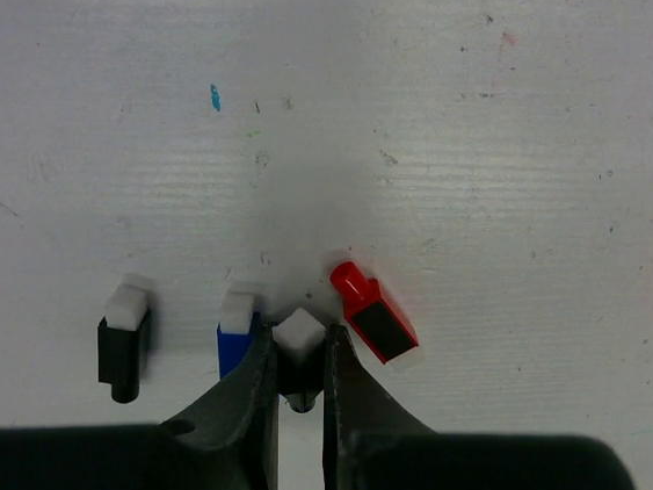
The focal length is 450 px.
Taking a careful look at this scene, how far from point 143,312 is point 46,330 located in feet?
0.117

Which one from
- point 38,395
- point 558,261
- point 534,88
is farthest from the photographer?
point 38,395

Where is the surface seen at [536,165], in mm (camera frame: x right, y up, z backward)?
(58, 22, -124)

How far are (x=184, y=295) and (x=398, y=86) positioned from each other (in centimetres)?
8.8

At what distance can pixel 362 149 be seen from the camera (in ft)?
0.400

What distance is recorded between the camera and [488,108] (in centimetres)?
11.7

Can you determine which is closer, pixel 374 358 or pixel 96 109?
pixel 96 109

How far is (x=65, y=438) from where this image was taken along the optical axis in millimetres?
33

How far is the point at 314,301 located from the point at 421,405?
0.200 feet

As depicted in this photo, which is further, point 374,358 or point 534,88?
point 374,358

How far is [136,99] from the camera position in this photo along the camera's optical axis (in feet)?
0.380

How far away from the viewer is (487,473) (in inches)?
1.24

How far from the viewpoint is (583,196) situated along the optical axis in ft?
0.421

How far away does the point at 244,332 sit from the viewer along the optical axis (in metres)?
0.138

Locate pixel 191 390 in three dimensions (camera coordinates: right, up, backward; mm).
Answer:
(-48, -52, -160)

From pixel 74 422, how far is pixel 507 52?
187mm

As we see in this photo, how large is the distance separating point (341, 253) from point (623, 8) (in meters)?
0.094

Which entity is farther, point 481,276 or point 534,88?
point 481,276

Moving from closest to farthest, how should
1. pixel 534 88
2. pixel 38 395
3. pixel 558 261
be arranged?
pixel 534 88, pixel 558 261, pixel 38 395

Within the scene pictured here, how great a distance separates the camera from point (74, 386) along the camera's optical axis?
0.159 meters

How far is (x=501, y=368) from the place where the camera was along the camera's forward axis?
0.516 ft

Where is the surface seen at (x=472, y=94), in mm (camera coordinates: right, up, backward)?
(37, 38, -116)

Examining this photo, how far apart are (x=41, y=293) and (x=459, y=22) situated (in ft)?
0.467
